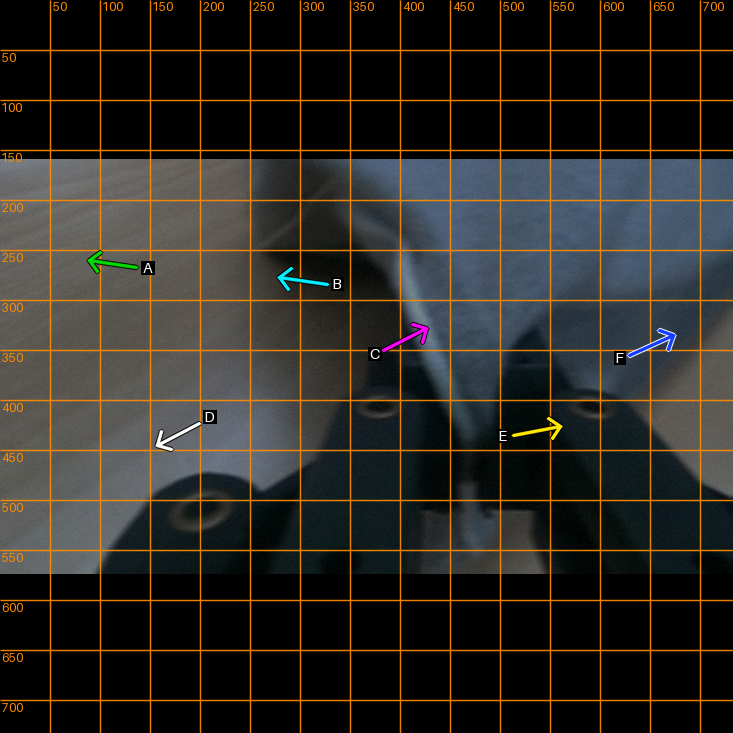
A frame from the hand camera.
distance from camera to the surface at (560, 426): 71 millimetres.
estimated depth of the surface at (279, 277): 221 millimetres.
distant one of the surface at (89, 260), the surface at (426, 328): The surface at (89, 260).
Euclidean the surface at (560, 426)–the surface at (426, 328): 31 millimetres.
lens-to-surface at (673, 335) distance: 224 millimetres.
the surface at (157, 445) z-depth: 184 millimetres.
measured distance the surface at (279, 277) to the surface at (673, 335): 174 millimetres.
